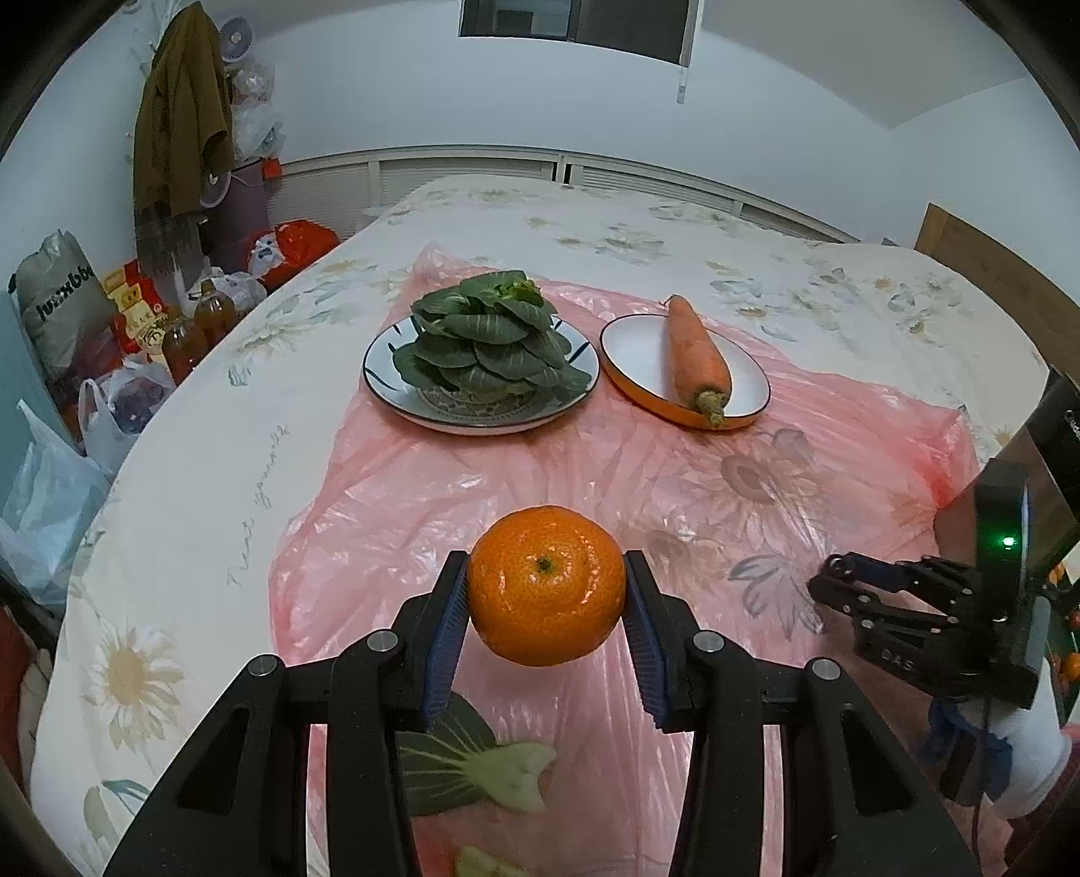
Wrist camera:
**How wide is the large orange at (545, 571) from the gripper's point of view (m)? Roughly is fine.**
About 0.04 m.

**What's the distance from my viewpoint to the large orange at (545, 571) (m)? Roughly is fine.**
I'd estimate 0.09 m.

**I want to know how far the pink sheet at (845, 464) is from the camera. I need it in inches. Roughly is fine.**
Roughly 12 in.

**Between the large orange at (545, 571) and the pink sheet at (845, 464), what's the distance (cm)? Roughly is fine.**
Estimated: 36 cm.

